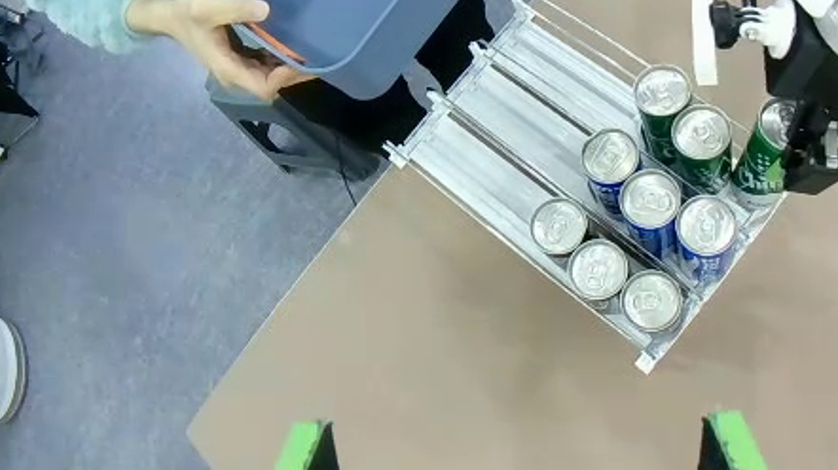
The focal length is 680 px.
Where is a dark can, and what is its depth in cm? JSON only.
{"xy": [651, 201], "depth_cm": 56.1}
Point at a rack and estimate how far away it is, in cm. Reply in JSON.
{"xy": [499, 144], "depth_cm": 75.8}
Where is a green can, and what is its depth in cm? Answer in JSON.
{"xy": [759, 169], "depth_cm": 55.0}
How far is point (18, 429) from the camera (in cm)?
185.1
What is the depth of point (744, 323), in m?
0.654
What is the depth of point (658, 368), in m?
0.662
